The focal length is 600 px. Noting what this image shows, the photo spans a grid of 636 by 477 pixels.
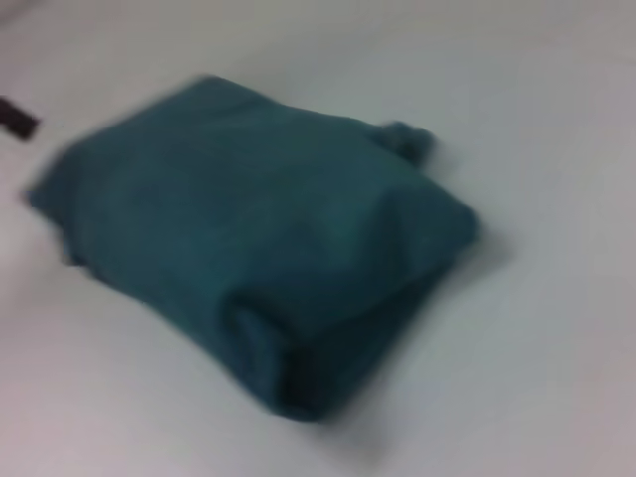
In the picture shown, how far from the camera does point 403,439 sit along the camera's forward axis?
0.958ft

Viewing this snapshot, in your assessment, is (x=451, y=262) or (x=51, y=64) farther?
(x=51, y=64)

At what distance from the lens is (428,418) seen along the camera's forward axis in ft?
0.970

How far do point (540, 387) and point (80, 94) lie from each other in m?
0.526

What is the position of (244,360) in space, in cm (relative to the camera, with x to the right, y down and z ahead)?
(-3.7, 5.6, 28.2)

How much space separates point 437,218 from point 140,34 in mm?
477

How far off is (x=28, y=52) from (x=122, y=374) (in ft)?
1.691

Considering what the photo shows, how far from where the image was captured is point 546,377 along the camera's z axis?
294 mm

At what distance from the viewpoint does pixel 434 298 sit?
0.339m

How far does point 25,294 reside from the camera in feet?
1.444

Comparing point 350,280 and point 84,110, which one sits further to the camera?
point 84,110

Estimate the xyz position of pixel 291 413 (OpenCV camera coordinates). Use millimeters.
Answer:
(-16, 84, 292)

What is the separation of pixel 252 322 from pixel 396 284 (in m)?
0.083

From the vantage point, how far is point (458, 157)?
1.330 feet

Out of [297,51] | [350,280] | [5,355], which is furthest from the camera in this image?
[297,51]

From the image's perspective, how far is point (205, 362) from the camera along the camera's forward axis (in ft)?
1.165

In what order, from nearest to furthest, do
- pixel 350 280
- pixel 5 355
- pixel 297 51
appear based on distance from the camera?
pixel 350 280, pixel 5 355, pixel 297 51

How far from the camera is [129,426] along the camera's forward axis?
34.0cm

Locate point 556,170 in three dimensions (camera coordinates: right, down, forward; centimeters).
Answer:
(14.3, -4.3, 37.6)

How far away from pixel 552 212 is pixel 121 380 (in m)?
0.274

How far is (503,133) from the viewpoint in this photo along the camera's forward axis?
408mm

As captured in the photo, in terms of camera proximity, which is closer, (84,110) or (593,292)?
(593,292)
